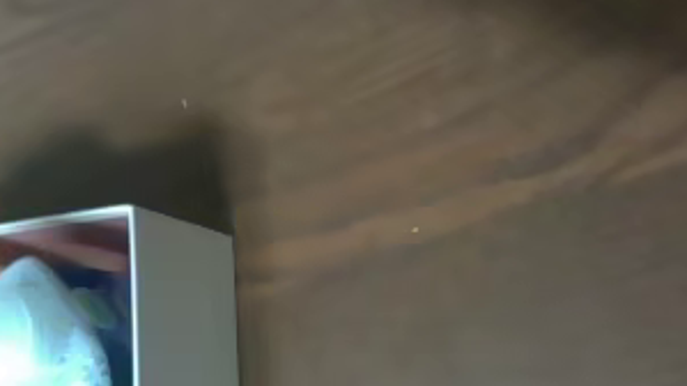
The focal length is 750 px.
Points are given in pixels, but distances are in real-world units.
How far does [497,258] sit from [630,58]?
0.316ft

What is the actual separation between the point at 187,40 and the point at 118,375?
0.669ft

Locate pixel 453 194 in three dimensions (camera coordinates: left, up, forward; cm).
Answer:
(-4.7, -0.1, 34.9)

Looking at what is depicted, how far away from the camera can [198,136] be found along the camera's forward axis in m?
0.401

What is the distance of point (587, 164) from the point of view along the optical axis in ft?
1.093

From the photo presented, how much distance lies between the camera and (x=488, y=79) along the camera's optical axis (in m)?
0.355

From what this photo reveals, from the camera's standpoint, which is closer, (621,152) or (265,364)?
(621,152)

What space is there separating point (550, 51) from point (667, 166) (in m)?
0.068

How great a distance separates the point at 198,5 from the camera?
0.419 m

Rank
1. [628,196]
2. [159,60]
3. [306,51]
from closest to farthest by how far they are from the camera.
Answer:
[628,196], [306,51], [159,60]

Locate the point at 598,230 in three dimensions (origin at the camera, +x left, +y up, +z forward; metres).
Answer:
(-0.100, -0.016, 0.327)

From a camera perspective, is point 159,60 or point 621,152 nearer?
point 621,152

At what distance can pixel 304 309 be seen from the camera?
14.22 inches

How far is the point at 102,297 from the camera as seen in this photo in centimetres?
31.8

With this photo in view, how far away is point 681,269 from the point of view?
31.4cm

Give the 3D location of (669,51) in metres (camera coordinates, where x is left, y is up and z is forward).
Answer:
(-0.126, 0.055, 0.332)

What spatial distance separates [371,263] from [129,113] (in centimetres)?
17.0

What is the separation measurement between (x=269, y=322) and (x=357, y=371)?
50 millimetres

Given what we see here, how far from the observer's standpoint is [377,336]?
0.347m

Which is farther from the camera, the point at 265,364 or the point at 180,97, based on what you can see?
the point at 180,97

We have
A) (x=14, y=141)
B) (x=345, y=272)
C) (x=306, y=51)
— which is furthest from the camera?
(x=14, y=141)

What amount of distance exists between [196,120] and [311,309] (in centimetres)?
12.3

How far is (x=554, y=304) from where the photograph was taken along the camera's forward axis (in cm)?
32.5
